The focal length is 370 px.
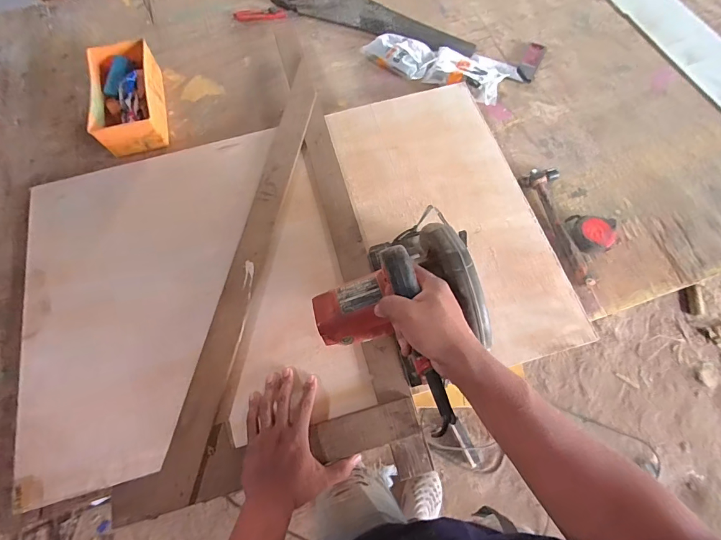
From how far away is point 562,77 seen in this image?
2.855 ft

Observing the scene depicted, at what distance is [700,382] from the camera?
1.432 m

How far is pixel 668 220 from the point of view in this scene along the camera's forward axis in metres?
0.716

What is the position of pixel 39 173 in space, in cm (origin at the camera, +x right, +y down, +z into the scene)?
(-69.3, -20.9, 80.9)

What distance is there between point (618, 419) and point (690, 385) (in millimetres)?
329

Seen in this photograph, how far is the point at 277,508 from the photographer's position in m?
0.460

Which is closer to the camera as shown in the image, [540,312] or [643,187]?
[540,312]

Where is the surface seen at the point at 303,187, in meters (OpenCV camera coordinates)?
(-0.112, -0.161, 0.727)

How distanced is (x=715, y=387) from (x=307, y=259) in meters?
1.697

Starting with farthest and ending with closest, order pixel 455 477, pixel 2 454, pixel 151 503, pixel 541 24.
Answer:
pixel 455 477 > pixel 541 24 > pixel 2 454 > pixel 151 503

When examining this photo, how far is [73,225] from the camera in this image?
0.682m

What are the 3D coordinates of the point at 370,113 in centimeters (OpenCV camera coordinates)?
(2.2, -33.2, 79.7)

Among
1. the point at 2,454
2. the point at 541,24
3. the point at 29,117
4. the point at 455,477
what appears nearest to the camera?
the point at 2,454

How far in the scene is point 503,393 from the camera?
364 mm

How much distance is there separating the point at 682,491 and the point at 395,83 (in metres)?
1.625

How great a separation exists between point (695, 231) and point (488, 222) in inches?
15.90

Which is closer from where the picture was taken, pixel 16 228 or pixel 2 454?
pixel 2 454

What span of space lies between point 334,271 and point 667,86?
0.859 m

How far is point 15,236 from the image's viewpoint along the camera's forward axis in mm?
746

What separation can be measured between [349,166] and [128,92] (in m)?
0.496

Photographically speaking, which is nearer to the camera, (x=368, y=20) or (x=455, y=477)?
(x=368, y=20)

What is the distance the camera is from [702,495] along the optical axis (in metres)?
1.288

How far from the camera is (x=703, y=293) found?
1527 millimetres
